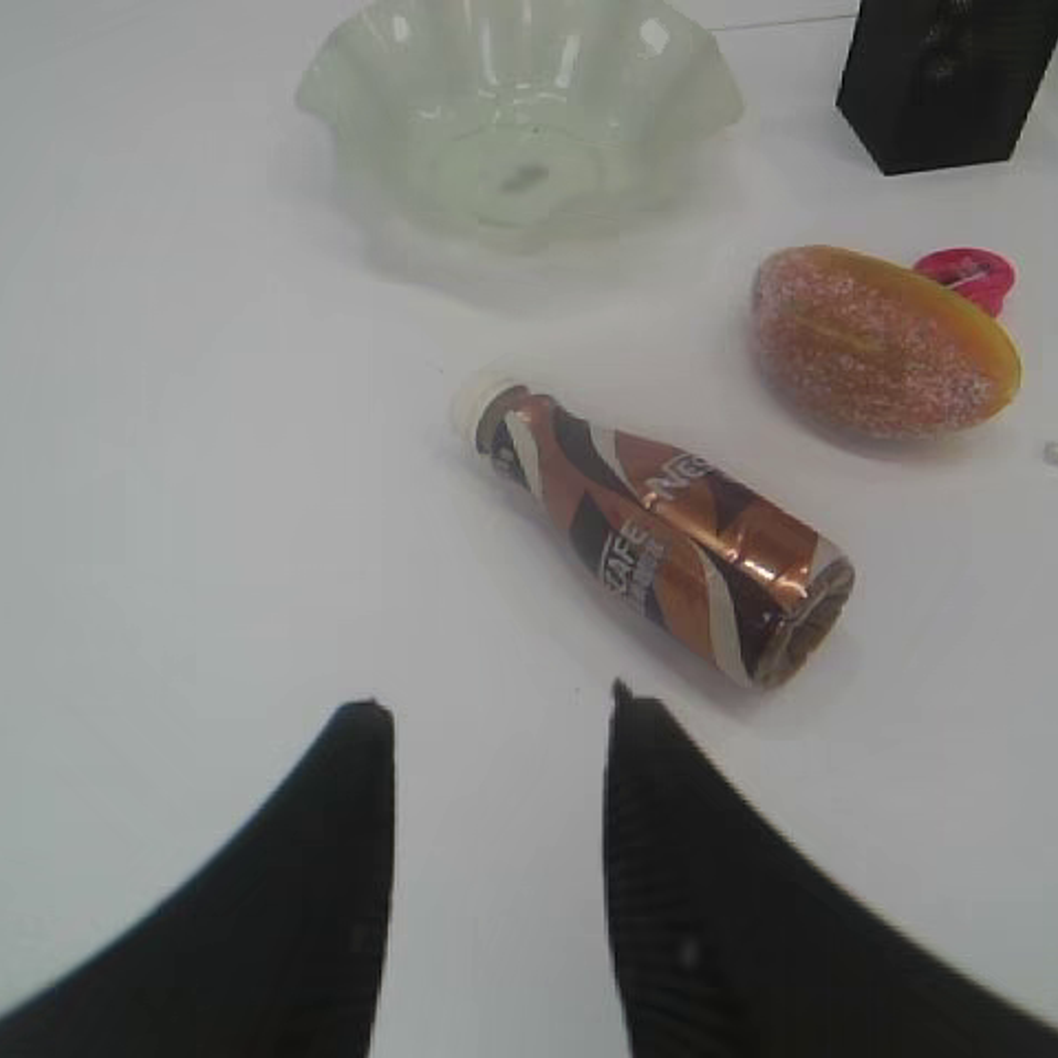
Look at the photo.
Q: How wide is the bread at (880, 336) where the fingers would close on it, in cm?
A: Roughly 7 cm
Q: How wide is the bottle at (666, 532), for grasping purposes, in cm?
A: Roughly 6 cm
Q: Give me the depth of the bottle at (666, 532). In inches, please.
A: Roughly 14 in
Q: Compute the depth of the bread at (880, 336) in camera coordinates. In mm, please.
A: Roughly 421 mm
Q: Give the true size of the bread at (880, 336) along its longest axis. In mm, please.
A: Roughly 109 mm
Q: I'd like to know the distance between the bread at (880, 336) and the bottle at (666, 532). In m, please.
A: Roughly 0.13 m
